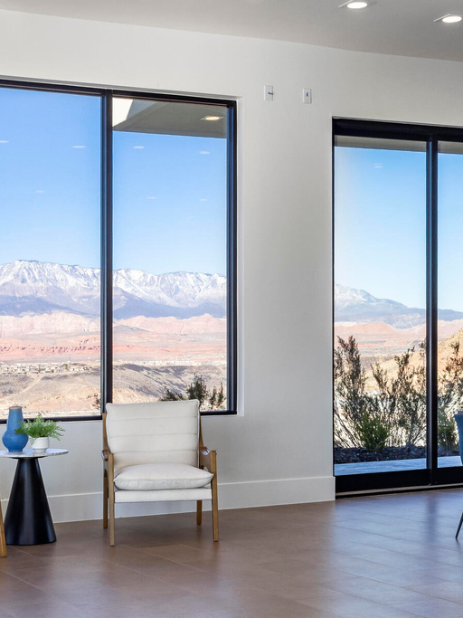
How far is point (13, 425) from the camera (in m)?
6.168
